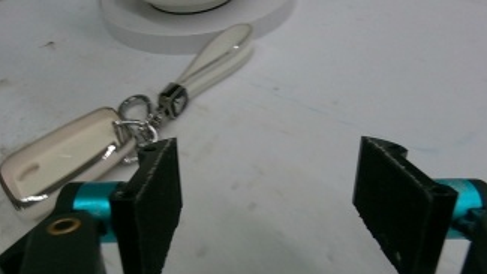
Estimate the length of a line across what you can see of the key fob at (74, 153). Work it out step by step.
Physical size ≈ 6.0 cm
Opposite edges: (9, 197), (114, 127)
Size in the image = sqrt((114 - 9)^2 + (197 - 127)^2) = 126 px
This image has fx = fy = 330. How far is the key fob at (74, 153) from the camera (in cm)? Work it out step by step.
Depth = focal length * physical size / size in the image = 330 * 6.0 / 126 = 15.7 cm
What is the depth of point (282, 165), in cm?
17.1
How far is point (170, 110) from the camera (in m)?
0.188
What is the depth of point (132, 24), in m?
0.243
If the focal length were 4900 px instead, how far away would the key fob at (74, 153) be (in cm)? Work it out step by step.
Depth = focal length * physical size / size in the image = 4900 * 6.0 / 126 = 233.3 cm
